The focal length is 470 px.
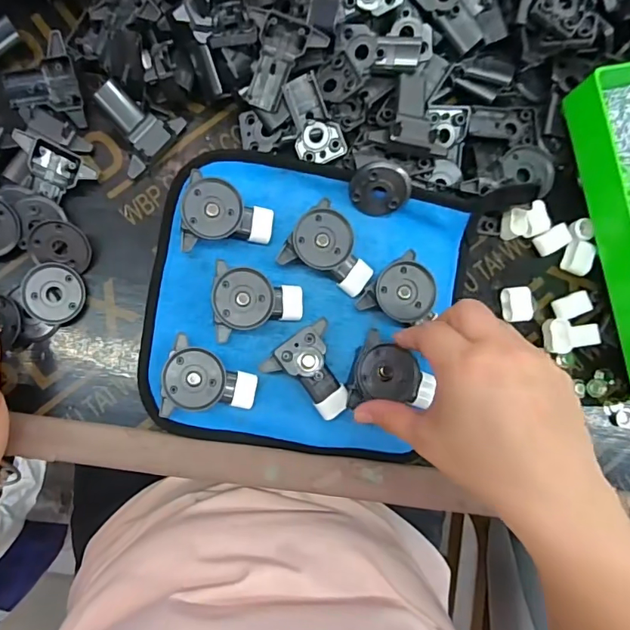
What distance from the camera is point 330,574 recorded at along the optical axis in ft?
0.946

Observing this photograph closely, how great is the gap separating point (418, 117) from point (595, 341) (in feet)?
0.692

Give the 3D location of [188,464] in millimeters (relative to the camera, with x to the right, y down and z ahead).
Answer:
(-93, 109, 319)

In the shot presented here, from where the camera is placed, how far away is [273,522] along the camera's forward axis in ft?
1.052

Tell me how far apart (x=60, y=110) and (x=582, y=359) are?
433mm

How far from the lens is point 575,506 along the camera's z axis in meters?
0.256

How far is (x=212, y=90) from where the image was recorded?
345 mm

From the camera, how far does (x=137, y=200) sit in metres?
0.344

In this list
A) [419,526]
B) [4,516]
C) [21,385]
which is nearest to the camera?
[21,385]

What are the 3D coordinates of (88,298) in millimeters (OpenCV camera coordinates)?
(-170, -12, 327)

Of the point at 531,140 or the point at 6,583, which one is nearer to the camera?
the point at 531,140

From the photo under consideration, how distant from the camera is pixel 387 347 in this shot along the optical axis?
340 mm

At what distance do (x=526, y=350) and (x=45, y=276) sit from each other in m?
0.307

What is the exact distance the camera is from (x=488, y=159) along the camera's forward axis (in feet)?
1.330

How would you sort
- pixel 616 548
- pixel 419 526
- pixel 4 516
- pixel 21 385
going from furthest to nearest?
pixel 419 526
pixel 4 516
pixel 21 385
pixel 616 548

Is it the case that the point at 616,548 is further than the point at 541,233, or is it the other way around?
the point at 541,233

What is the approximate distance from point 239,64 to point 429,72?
0.466 feet

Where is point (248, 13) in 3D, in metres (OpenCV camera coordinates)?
(-0.050, -0.204, 0.341)

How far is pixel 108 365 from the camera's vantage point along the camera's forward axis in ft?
1.054

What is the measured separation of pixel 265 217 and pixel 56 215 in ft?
0.488

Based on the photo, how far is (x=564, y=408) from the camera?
271mm

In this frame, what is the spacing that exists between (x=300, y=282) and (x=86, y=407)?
0.601 ft
